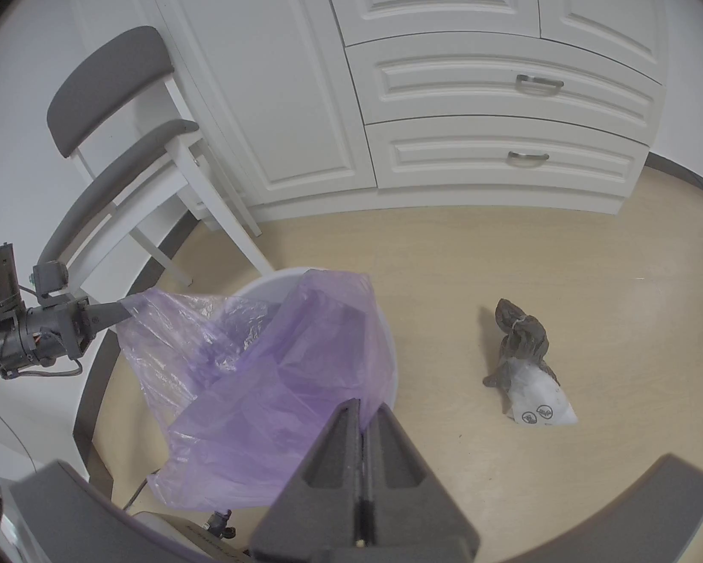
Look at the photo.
Q: So how far away from us is the point at (227, 272) in this picture?
A: 694 mm.
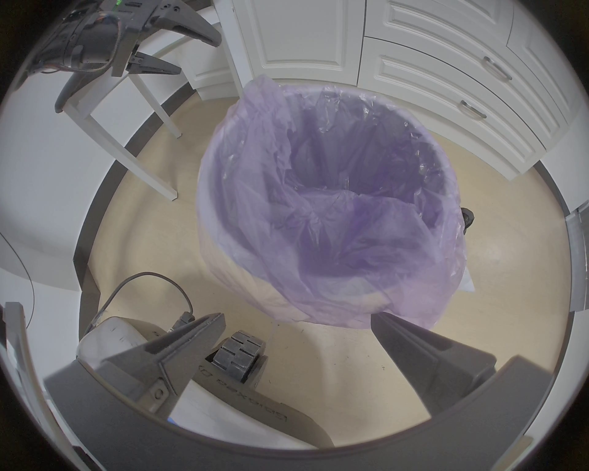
Q: So how far away from us is the point at (238, 144) in this picture?
A: 143 mm.
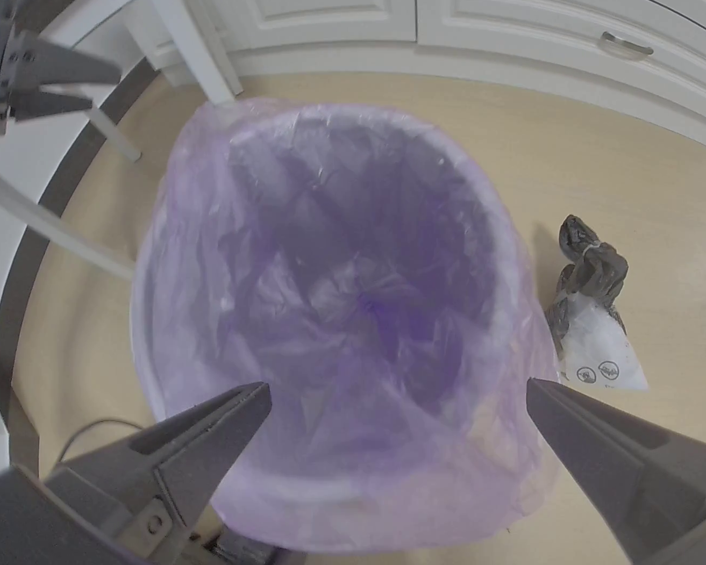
Q: So how far away from us is the point at (454, 31) in this picture?
A: 366 mm.
